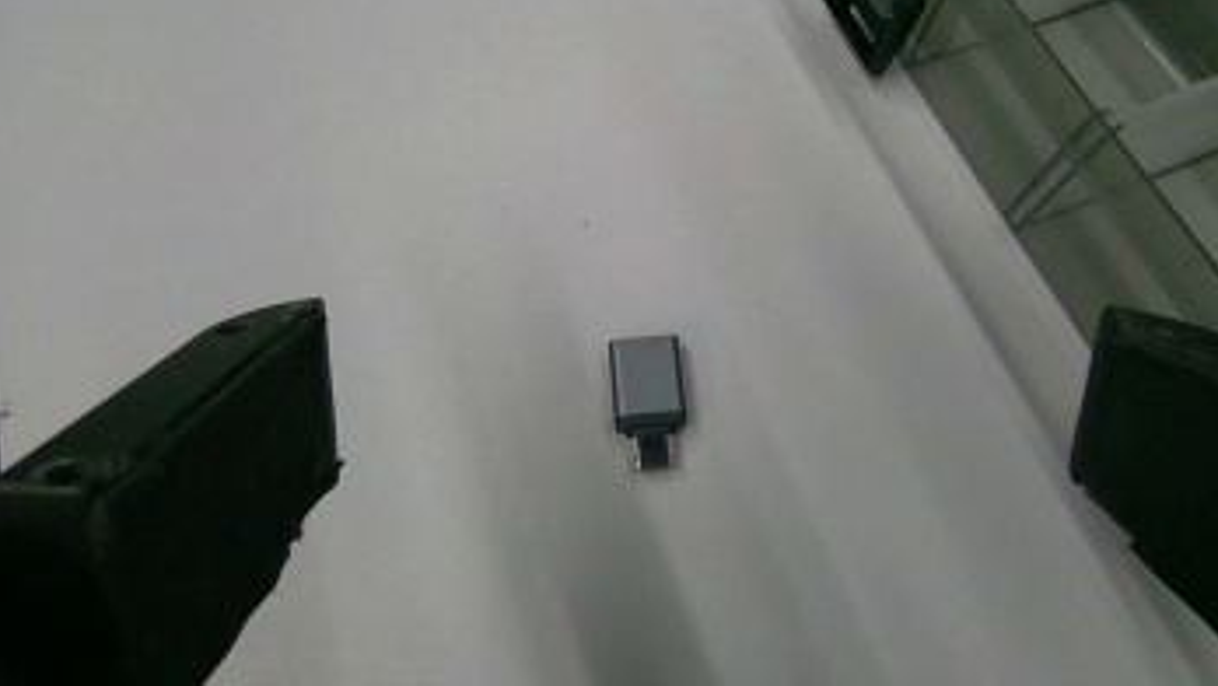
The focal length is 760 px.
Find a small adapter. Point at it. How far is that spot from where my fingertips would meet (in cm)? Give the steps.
Where the fingertips would meet: at (685, 310), depth ≈ 11.2 cm
Small adapter: at (649, 407), depth ≈ 14.9 cm
Ahead = object depth - fingertip depth = 14.9 - 11.2 = 3.7 cm
Right of the fingertips ≈ -0.4 cm
Down from the fingertips ≈ 2.1 cm
Distance = sqrt(ahead^2 + right^2 + down^2) = sqrt(3.7^2 + (-0.4)^2 + 2.1^2) = 4.3 cm
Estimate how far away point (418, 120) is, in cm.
18.9
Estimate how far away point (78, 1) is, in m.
0.209
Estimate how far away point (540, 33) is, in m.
0.199
